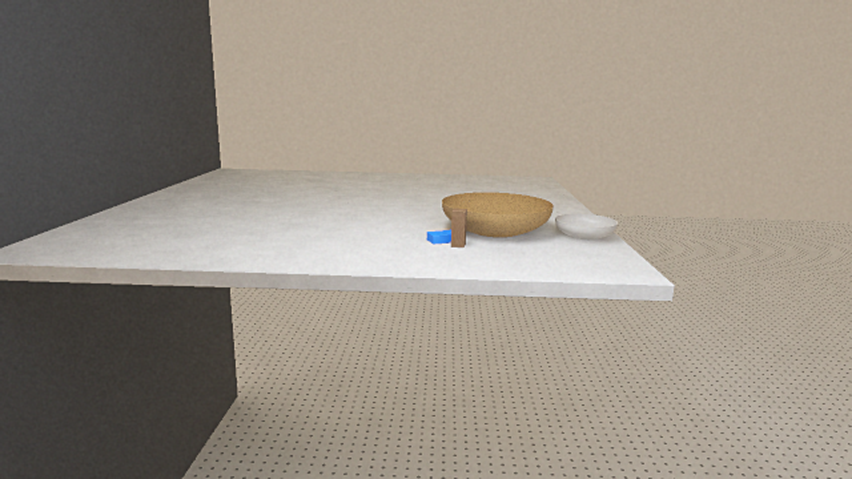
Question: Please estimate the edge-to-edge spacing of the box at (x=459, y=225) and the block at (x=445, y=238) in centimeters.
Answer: 0.8cm.

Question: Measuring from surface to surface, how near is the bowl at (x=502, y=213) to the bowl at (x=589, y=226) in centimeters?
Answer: 1.2cm.

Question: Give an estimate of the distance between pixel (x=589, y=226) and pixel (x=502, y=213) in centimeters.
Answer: 19.4cm.

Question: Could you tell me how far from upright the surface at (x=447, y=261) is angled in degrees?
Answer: 90 deg.

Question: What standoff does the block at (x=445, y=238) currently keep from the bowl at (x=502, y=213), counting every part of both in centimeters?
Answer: 1.9cm.

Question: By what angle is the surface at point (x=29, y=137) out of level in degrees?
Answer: 90 deg.

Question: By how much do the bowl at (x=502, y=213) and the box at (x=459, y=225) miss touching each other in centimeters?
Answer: 1.8cm.

